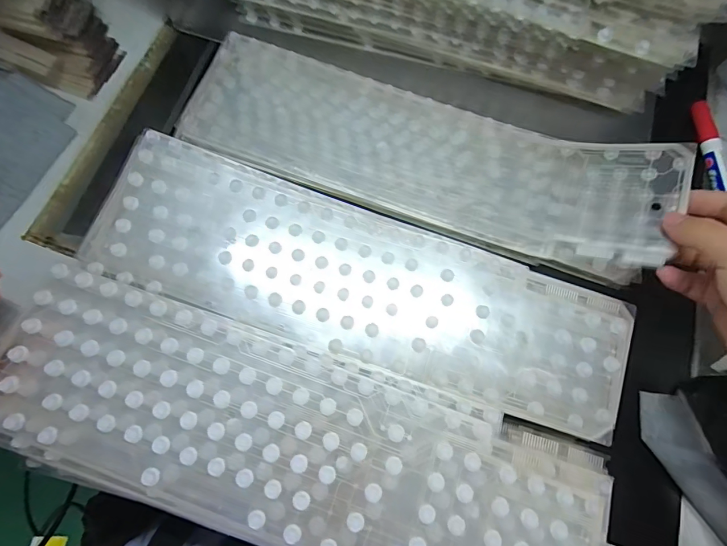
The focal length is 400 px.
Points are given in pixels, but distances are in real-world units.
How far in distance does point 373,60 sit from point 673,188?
30.2 centimetres

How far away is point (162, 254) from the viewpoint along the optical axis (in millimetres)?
307

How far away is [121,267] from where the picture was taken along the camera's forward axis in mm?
304

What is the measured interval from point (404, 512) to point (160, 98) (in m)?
0.40

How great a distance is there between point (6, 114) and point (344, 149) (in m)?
0.30

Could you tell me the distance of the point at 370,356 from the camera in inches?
11.52

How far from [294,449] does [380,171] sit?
228 millimetres

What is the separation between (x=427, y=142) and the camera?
1.168 feet

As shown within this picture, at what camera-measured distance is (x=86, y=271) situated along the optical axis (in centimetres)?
29.5

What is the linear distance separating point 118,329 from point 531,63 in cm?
40.6

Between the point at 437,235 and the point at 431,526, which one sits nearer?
the point at 431,526

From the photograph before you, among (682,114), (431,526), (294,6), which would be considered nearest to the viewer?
(431,526)

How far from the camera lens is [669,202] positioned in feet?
0.98

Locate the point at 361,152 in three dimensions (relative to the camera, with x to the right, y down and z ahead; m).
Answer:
(-0.002, -0.105, 0.350)

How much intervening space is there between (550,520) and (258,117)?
0.38 meters

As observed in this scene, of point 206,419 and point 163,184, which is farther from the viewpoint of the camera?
point 163,184

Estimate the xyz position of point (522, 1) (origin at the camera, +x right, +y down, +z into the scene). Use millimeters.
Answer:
(123, -210, 311)

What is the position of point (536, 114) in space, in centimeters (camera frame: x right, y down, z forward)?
(18.2, -16.6, 42.1)

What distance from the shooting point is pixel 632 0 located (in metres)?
0.30

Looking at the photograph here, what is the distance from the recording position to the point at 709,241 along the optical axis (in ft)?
0.84

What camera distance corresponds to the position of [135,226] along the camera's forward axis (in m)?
0.31

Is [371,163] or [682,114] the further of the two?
[682,114]

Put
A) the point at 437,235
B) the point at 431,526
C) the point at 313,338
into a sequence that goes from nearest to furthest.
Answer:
the point at 431,526
the point at 313,338
the point at 437,235
